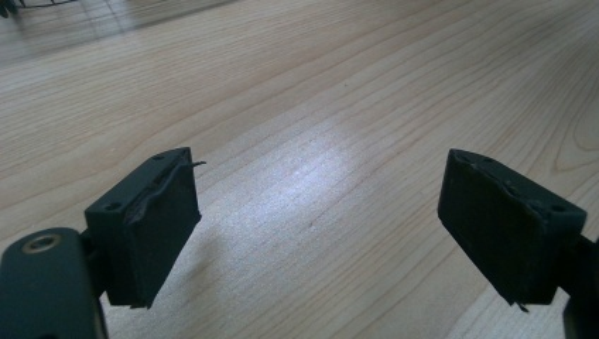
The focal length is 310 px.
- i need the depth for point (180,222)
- Roughly 0.089 meters
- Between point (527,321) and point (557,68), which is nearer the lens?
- Point (527,321)
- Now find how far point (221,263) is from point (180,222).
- Roughly 0.037 meters
